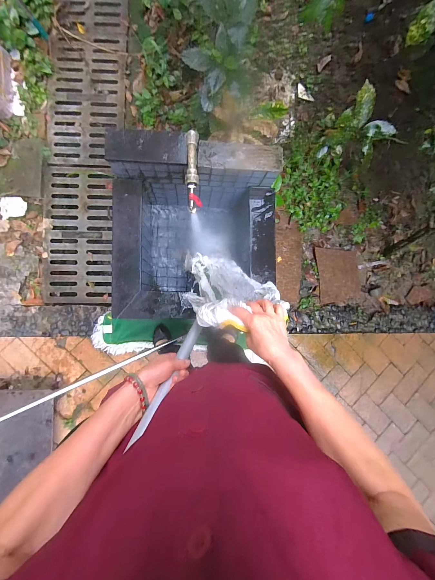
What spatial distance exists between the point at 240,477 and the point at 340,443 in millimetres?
205

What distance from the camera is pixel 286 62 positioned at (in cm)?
135.2

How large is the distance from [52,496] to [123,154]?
0.845m

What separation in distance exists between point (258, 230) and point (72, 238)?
0.903 meters

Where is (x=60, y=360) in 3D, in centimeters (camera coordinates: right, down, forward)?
(-73.7, 32.9, 118.6)

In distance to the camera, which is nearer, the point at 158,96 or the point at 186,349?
the point at 186,349

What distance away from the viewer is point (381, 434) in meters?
1.377

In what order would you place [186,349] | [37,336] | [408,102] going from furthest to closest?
1. [408,102]
2. [37,336]
3. [186,349]

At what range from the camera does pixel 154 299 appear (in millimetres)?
956

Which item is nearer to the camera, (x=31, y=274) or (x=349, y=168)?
(x=31, y=274)

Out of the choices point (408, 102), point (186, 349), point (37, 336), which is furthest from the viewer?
point (408, 102)

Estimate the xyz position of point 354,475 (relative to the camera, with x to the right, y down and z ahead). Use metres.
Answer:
(0.170, 0.230, 0.314)

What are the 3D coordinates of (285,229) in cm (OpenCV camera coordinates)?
(36.3, -32.5, 135.2)

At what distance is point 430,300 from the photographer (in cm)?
144.5

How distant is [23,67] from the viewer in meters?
1.199

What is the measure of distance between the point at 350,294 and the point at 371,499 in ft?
4.195

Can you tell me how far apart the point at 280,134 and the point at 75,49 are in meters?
1.099

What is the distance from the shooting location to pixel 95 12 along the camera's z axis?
4.138 feet

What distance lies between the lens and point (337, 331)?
1.385 m

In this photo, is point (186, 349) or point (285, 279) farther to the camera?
point (285, 279)

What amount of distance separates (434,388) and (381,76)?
68.65 inches

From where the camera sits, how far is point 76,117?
1.243 metres

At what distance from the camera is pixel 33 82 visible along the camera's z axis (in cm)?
120.9
